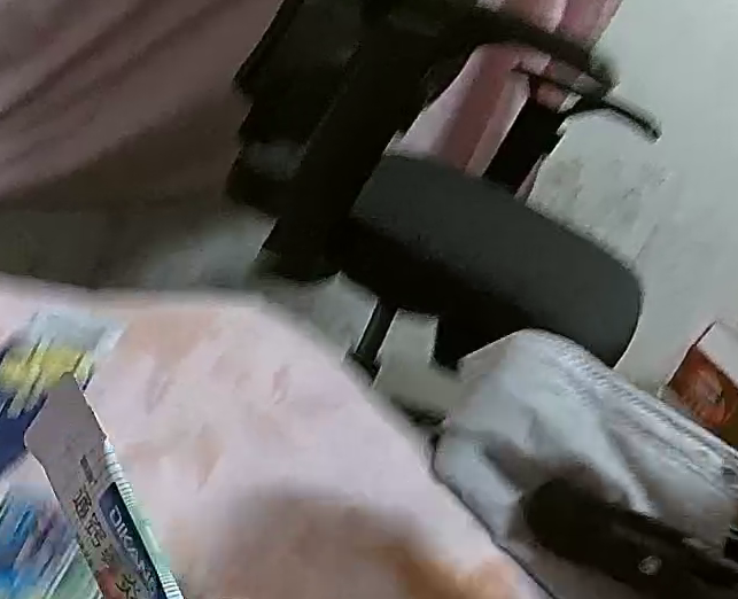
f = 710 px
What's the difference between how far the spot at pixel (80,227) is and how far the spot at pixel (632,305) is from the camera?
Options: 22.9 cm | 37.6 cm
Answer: 22.9 cm
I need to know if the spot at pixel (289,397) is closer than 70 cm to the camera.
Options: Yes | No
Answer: Yes
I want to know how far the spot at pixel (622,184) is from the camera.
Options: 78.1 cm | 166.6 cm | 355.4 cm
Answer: 166.6 cm
